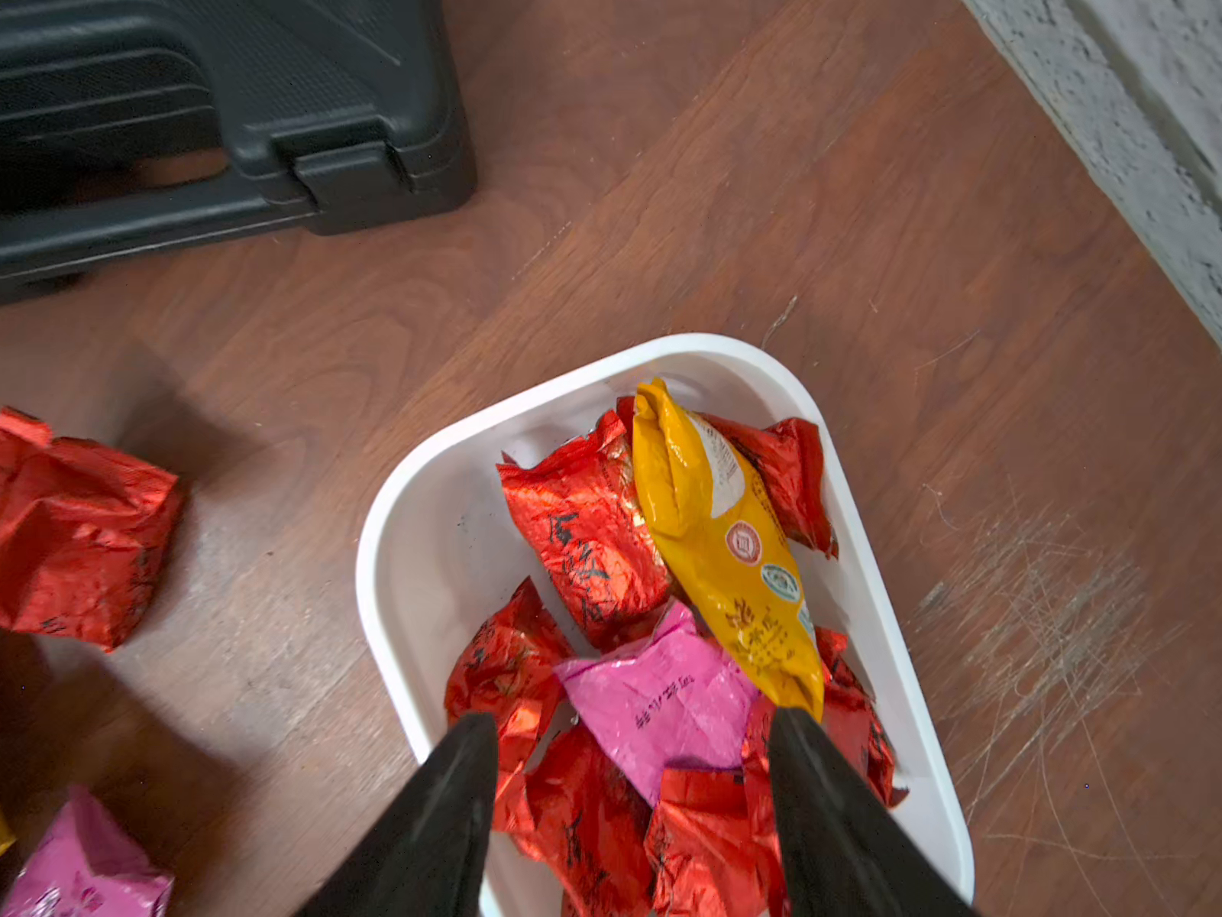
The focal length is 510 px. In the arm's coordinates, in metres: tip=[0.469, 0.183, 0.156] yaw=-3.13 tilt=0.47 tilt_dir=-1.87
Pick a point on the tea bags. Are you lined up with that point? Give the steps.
Tea bags: pixel (586, 525)
Where the gripper would land: (598, 586)
Error right in the picture ≈ -0.005 m
Error up in the picture ≈ 0.023 m
Picture right, in the arm's axes = (cos(yaw), sin(yaw)) = (cos(-3.13), sin(-3.13)) = (-1.000, -0.012)
Picture up, in the arm's axes = (-sin(yaw), cos(yaw)) = (0.012, -1.000)
Move = error right · picture right + error up · picture up = -0.005 · (-1.000, -0.012) + 0.023 · (0.012, -1.000) = (0.005, -0.023) m
Target = tip + move = (0.469, 0.183) + (0.005, -0.023) = (0.474, 0.160) m
Length of the move = √(0.005² + (-0.023)²) = 0.024 m
Lined up (within 0.02 m)? 0.024 ≥ 0.02, so no
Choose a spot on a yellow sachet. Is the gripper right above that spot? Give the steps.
Yellow sachet: pixel (728, 548)
Where the gripper would land: (598, 586)
Error right in the picture ≈ 0.041 m
Error up in the picture ≈ 0.020 m
Picture right, in the arm's axes = (cos(yaw), sin(yaw)) = (cos(-3.13), sin(-3.13)) = (-1.000, -0.012)
Picture up, in the arm's axes = (-sin(yaw), cos(yaw)) = (0.012, -1.000)
Move = error right · picture right + error up · picture up = 0.041 · (-1.000, -0.012) + 0.020 · (0.012, -1.000) = (-0.041, -0.020) m
Target = tip + move = (0.469, 0.183) + (-0.041, -0.020) = (0.428, 0.163) m
Length of the move = √((-0.041)² + (-0.020)²) = 0.046 m
Lined up (within 0.02 m)? 0.046 ≥ 0.02, so no
